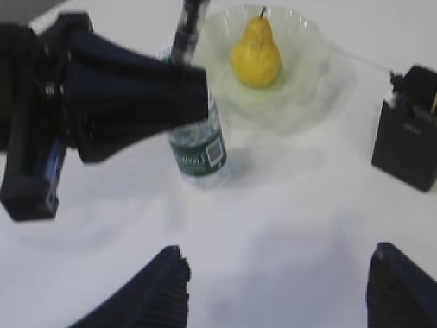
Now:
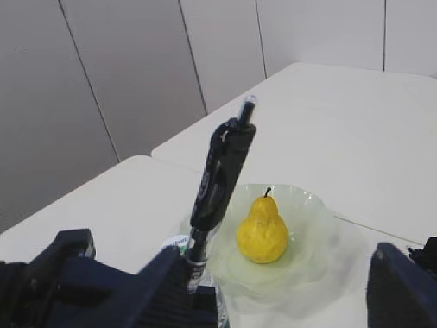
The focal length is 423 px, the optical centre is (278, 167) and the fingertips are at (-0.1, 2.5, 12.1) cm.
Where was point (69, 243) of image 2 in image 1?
[71, 24]
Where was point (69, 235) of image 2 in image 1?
[69, 18]
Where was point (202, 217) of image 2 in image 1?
out of view
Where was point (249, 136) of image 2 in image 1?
out of view
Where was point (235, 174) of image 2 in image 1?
out of view
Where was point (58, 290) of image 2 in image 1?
[68, 58]
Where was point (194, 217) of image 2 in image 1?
out of view
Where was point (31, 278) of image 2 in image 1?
[44, 44]
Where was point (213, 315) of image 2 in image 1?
[204, 91]
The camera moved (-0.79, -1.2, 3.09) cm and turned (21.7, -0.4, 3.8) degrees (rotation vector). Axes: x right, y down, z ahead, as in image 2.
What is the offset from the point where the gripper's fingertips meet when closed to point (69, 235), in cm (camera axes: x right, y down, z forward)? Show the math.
In image 1: (69, 18)
Lens distortion: too large to triangulate
Depth by eye ≈ 25.2 cm
Right of the camera ≈ -12.3 cm
Down from the camera ≈ 4.0 cm
Offset = (right, down, depth) − fingertips = (-12.3, 4.0, 25.2) − (-0.1, 2.5, 12.1) = (-12.2, 1.5, 13.1) cm
Would closing now pinch that exact spot? no
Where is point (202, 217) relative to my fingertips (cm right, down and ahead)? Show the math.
In image 1: out of view, so can't triangulate
Depth by eye ≈ 17.5 cm
Right of the camera = (x − centre x) × depth ÷ focal length = (202 − 278) × 17.5 ÷ 423 = -3.1 cm
Down from the camera = (y − centre y) × depth ÷ focal length = (217 − 167) × 17.5 ÷ 423 = 2.1 cm
Offset = (right, down, depth) − fingertips = (-3.1, 2.1, 17.5) − (-0.1, 2.5, 12.1) = (-3.0, -0.4, 5.4) cm
Would closing now pinch that exact spot? no
